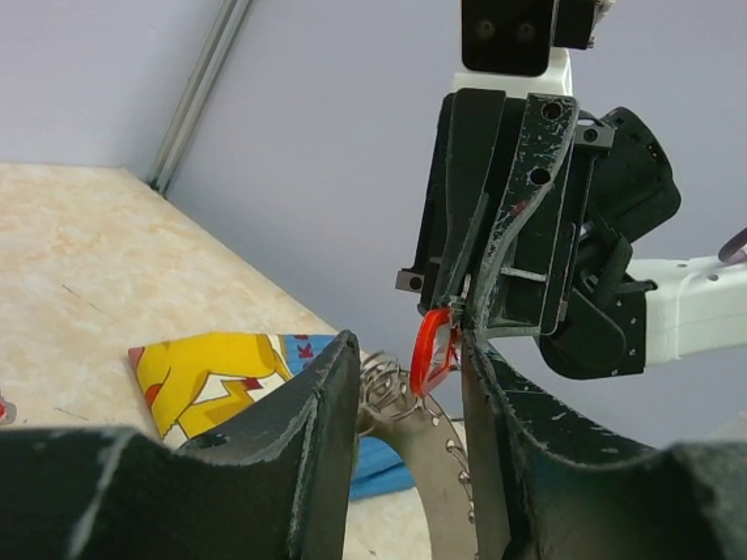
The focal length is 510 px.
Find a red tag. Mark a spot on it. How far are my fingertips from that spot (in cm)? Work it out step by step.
Where the fingertips would meet: at (410, 341), depth ~ 14.9 cm
Red tag: at (433, 356), depth ~ 14.2 cm
Ahead = object depth - fingertip depth = 14.2 - 14.9 = -0.7 cm
Right of the fingertips ~ 0.6 cm
Down from the fingertips ~ 0.3 cm
Total distance = sqrt(ahead**2 + right**2 + down**2) = sqrt((-0.7)**2 + 0.6**2 + 0.3**2) = 1.0 cm
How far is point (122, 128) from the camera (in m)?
0.742
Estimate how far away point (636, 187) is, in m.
0.288
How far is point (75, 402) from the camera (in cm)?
39.1
